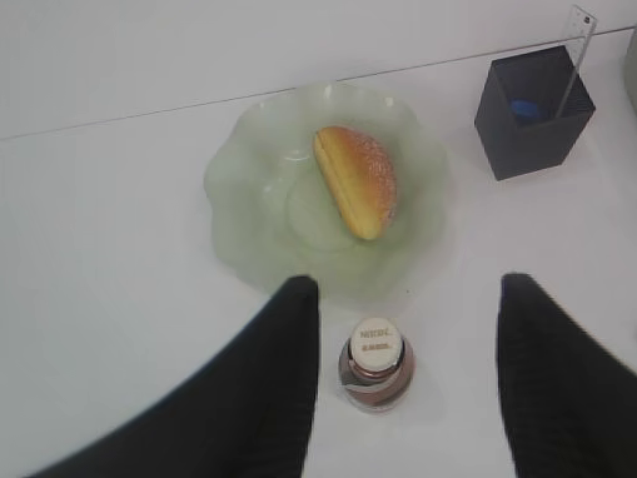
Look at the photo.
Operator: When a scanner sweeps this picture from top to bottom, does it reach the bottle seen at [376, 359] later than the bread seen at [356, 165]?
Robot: yes
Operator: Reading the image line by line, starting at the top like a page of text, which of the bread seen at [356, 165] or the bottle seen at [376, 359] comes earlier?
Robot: the bread
